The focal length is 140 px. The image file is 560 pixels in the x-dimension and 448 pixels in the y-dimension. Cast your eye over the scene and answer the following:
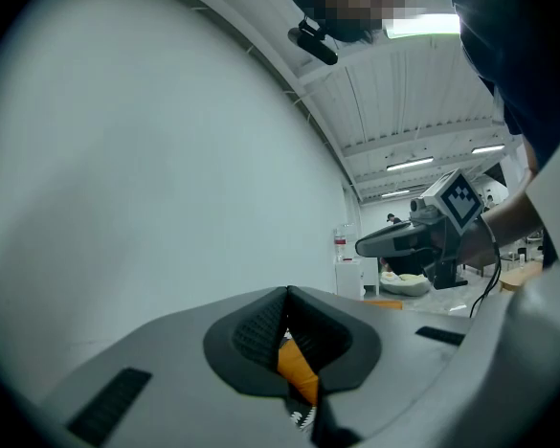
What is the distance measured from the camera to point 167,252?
0.379 meters

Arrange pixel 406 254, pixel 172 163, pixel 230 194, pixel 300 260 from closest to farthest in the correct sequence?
pixel 406 254, pixel 172 163, pixel 230 194, pixel 300 260

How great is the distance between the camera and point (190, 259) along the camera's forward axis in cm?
43.4

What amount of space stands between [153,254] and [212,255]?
201mm

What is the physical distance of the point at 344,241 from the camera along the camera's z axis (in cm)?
180.2

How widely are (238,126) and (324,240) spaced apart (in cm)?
116.9

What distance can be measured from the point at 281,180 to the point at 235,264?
587mm

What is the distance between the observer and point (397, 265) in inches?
6.39

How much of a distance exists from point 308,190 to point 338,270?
1113 millimetres

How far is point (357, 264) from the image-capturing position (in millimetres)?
1605

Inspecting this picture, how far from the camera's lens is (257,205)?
0.706m

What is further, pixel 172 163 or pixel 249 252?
pixel 249 252

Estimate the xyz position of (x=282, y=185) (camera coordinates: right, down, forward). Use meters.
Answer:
(0.017, -0.248, 0.899)

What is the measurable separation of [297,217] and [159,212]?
79.8 centimetres

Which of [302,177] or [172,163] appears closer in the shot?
[172,163]

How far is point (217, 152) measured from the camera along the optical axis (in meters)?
0.543

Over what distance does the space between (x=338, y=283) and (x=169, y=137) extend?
200.8cm

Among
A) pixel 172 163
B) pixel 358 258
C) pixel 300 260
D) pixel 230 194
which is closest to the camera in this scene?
pixel 172 163

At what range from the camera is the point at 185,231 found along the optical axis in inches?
16.99

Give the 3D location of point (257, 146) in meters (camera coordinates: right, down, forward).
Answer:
(-0.130, -0.427, 0.737)

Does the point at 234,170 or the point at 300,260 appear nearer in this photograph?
the point at 234,170

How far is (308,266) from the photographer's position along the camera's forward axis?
41.89 inches

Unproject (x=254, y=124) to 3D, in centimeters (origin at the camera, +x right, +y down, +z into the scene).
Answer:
(-15.4, -57.1, 72.7)
